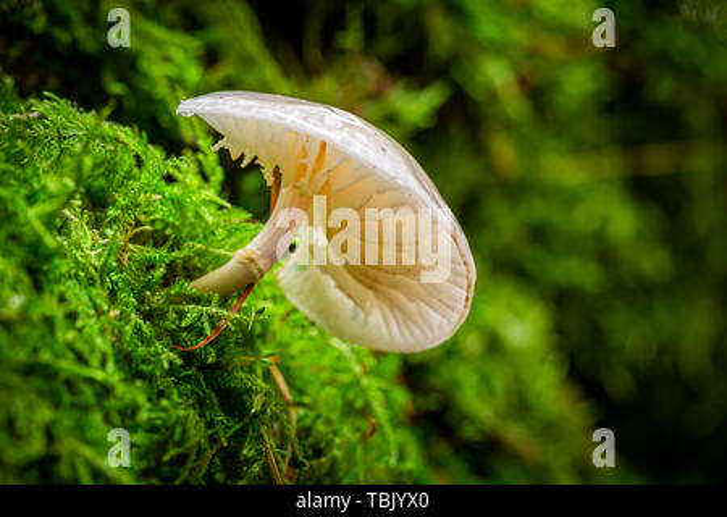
Q1. Which is nearer to us in this shot, pixel (94,47) or the curved mushroom stem at pixel (259,246)?
A1. curved mushroom stem at pixel (259,246)

Q2. I need to know if the thin stick at pixel (247,290) is closer than 11 cm to the camera.
A2. yes

Q3. What's the distance from my viewpoint to the mushroom at pixel (359,225) (centimeters)? Number only.
A3. 8.7

Q4. What is the direct line distance between the thin stick at pixel (247,290) and the curved mushroom stem at pixel (259,246) (centimeters)? Number only.
A4. 0.6

Q5. Does pixel (210,315) fall at a range of less than 3.9 cm from the camera?
A5. no

Q6. i need the depth for pixel (414,238)
(Unit: centimeters) Number only.
A6. 8.3

